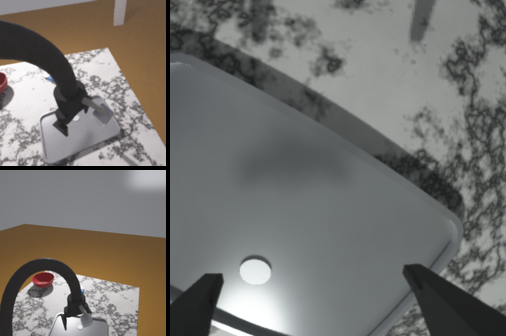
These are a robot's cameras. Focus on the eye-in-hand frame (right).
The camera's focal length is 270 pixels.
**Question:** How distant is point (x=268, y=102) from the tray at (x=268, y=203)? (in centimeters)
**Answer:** 6.5

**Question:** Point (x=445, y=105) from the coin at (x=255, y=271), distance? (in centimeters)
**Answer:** 18.3

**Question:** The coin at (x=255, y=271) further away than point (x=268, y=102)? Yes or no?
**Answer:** yes

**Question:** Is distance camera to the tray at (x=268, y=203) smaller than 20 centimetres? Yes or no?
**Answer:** yes

